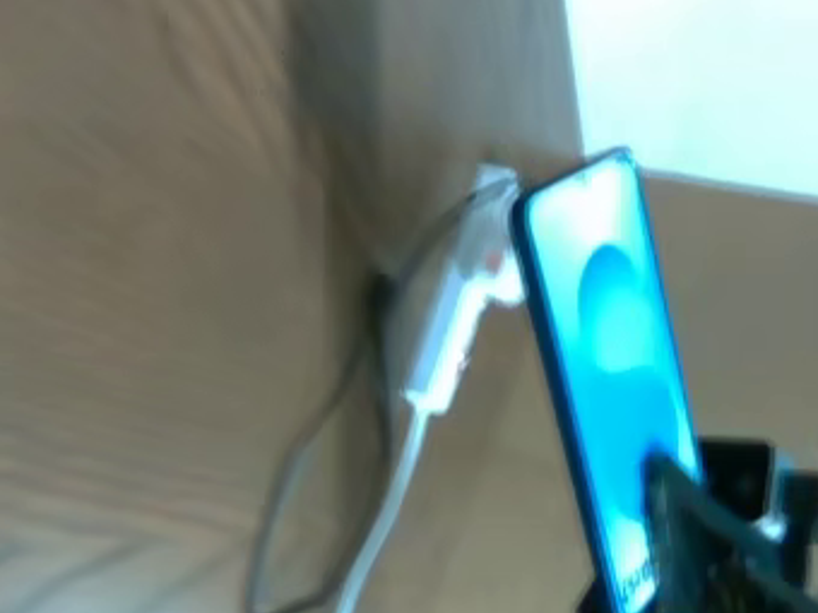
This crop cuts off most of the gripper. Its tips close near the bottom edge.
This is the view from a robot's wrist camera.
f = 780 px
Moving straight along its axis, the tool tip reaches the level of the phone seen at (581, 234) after 0.179 meters.
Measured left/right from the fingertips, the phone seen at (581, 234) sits 0.086 meters to the right.
